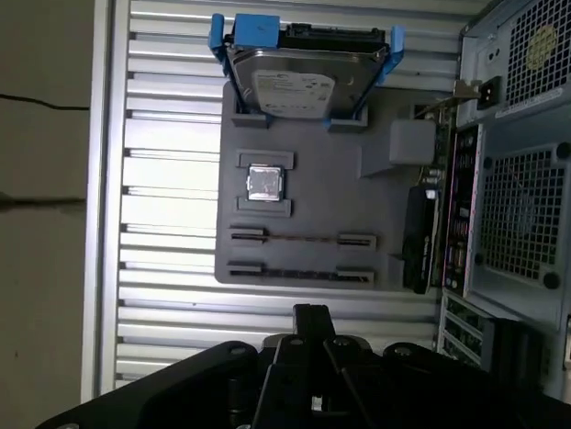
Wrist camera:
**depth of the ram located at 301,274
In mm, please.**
370 mm

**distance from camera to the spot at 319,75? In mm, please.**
250 mm

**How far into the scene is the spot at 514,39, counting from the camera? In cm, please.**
30.2 cm

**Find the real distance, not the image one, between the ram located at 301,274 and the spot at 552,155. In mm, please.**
231 mm

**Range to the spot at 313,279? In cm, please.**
37.1 cm

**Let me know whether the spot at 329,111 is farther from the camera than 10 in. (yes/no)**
Yes

